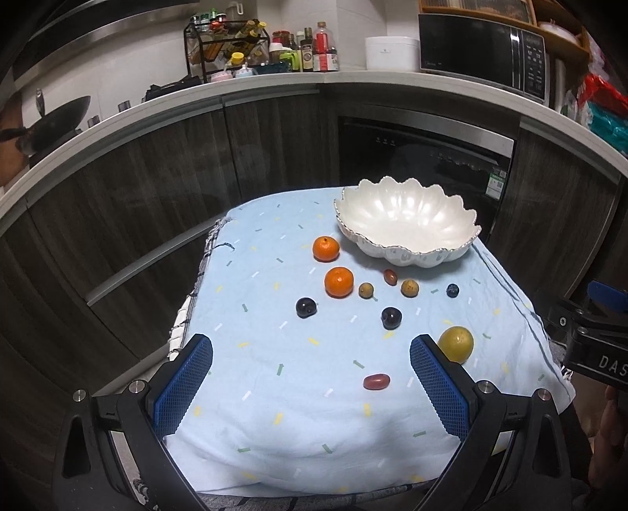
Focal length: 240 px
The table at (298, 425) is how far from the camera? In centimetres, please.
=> 22.1 cm.
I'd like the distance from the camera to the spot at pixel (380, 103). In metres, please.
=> 0.586 m.
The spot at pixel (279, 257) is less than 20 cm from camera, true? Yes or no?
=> No.
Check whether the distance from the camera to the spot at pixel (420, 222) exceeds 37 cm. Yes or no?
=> Yes.
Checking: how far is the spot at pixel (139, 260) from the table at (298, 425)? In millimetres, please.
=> 607 mm.
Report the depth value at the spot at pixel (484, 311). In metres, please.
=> 0.297 m.
